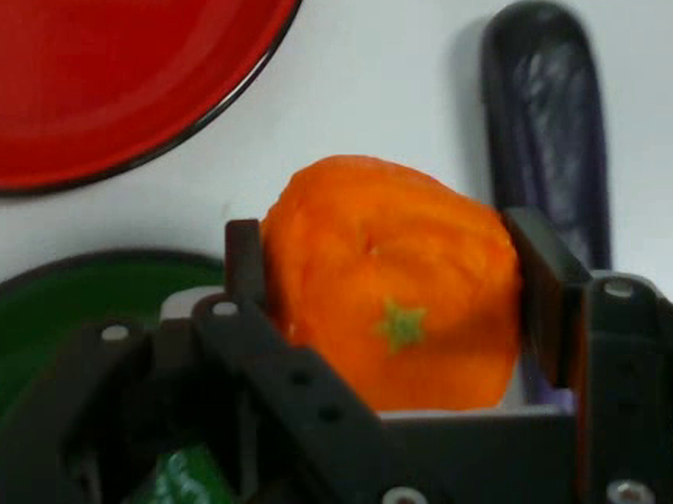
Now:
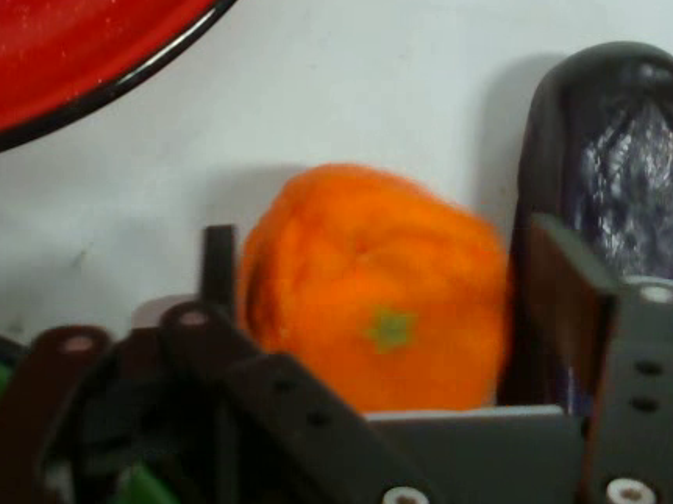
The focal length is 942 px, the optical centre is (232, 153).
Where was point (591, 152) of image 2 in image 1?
[516, 73]
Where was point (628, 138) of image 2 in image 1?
[536, 58]
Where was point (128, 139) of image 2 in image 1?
[236, 130]
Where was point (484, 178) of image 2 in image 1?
[462, 104]
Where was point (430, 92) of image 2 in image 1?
[416, 59]
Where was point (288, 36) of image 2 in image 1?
[319, 45]
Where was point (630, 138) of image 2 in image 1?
[537, 58]
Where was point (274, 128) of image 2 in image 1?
[324, 103]
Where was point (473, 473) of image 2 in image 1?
on the gripper
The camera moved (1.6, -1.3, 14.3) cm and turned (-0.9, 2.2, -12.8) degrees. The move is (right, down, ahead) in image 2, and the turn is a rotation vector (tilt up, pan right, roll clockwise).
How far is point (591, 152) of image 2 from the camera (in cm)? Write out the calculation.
Same point in image 1: (516, 73)
Lens distortion: small
Corrected for the turn = (516, 73) rotated by (0.9, -2.2, 12.8) degrees = (490, 119)
Shift in x = 490 - 591 = -101 px
Pixels from centre = 490 - 232 = 258 px
Depth = (focal length · move right - pixels from centre · move ahead) / shift = (942 · 1.6 - 258 · 14.3) / (-101) = (1507.2 - 3689.4) / (-101) = -2182.2 / (-101) = 21.6 cm
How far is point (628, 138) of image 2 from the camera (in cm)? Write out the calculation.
Same point in image 1: (536, 58)
Lens distortion: small
Corrected for the turn = (536, 58) rotated by (0.9, -2.2, 12.8) degrees = (512, 109)
Shift in x = 512 - 628 = -116 px
Pixels from centre = 512 - 232 = 280 px
Depth = (focal length · move right - pixels from centre · move ahead) / shift = (942 · 1.6 - 280 · 14.3) / (-116) = (1507.2 - 4004) / (-116) = -2496.8 / (-116) = 21.5 cm
